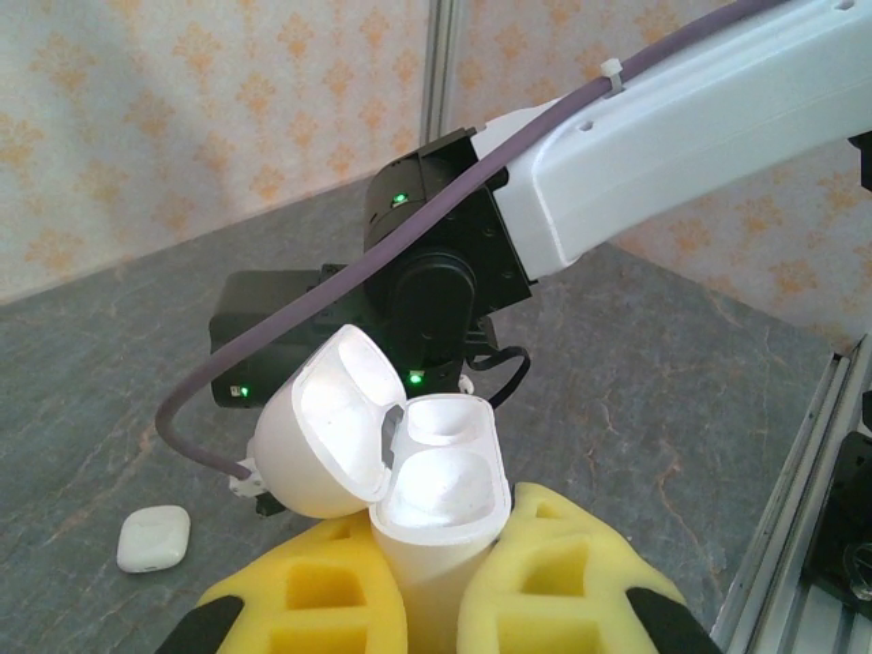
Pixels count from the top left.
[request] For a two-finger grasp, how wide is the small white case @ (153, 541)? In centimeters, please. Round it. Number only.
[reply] 4
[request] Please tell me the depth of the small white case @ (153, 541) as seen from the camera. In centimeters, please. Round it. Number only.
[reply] 37
